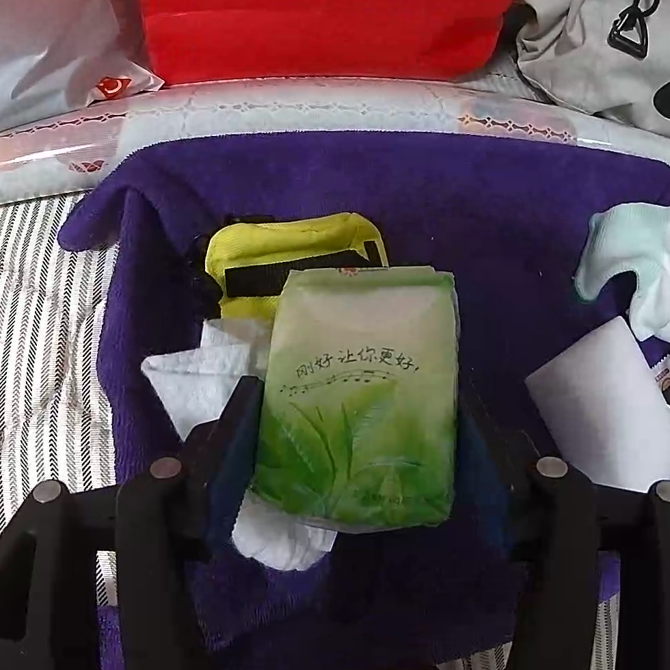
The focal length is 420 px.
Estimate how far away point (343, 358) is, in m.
0.11
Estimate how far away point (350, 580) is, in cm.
12.0
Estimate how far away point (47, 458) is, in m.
0.13
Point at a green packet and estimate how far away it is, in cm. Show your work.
Position in the image: (359, 398)
Opposite edges: (264, 393), (455, 402)
Size in pixels = sqrt((455 - 264)^2 + (402 - 393)^2) = 191 px
Real size ≈ 5.0 cm
Depth = focal length * real size / size in pixels = 420 * 5.0 / 191 = 11.0 cm
